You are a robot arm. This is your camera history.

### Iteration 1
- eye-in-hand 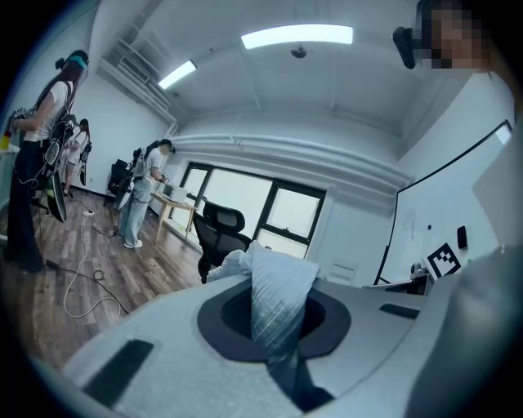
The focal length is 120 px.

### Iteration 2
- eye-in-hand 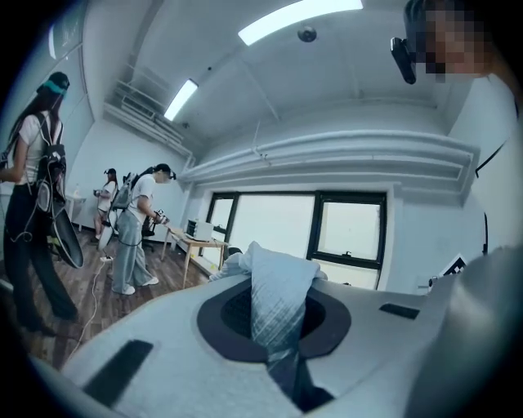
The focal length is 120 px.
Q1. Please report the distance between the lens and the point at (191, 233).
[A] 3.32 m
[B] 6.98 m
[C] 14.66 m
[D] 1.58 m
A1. [D] 1.58 m

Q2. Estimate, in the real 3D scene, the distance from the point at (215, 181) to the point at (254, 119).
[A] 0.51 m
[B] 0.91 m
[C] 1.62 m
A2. [C] 1.62 m

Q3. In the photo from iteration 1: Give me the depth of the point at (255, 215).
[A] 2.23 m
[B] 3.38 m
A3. [A] 2.23 m

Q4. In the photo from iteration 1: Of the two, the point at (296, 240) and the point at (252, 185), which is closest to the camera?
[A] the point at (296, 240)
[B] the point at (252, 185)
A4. [A] the point at (296, 240)

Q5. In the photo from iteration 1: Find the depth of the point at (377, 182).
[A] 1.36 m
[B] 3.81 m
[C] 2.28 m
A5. [A] 1.36 m

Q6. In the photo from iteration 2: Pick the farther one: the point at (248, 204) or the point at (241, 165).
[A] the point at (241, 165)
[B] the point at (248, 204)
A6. [B] the point at (248, 204)

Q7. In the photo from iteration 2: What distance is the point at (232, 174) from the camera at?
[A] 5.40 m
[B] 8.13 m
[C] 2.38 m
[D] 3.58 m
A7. [C] 2.38 m

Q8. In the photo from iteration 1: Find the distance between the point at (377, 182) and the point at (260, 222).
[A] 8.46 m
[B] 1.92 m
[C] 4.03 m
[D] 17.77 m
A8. [B] 1.92 m

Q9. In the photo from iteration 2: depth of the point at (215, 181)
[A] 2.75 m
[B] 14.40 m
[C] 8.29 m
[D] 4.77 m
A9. [A] 2.75 m

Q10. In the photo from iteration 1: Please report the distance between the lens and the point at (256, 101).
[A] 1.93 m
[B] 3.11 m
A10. [A] 1.93 m

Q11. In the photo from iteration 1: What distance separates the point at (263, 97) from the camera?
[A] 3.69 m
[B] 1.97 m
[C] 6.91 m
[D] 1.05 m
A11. [B] 1.97 m

